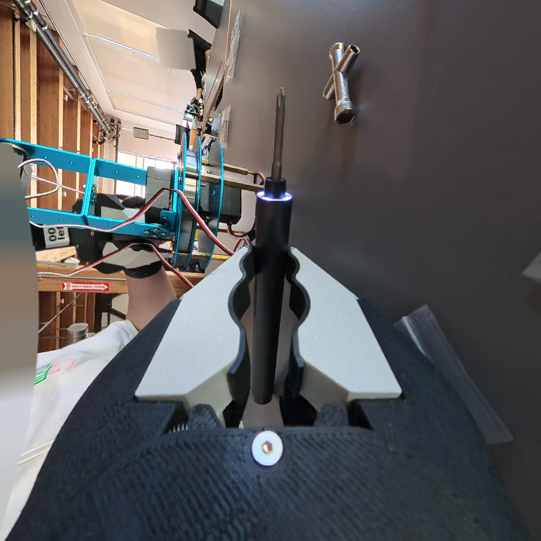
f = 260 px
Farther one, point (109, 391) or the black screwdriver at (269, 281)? The black screwdriver at (269, 281).
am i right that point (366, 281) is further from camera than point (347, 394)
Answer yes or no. Yes.
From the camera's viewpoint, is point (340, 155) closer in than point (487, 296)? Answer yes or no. No.
